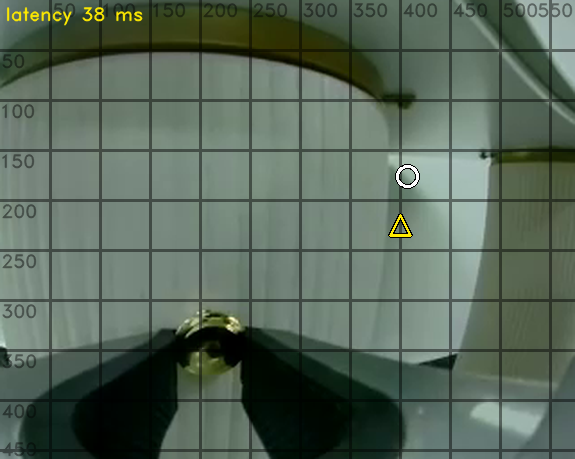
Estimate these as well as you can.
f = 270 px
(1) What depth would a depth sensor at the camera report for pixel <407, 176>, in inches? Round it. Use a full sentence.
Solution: The distance from the camera to pixel <407, 176> is 29 in.
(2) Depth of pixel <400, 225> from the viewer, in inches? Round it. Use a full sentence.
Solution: The scene depth at pixel <400, 225> is 30 in.
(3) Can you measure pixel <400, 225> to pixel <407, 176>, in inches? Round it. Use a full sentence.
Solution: The distance of pixel <400, 225> from pixel <407, 176> is about 5 in.
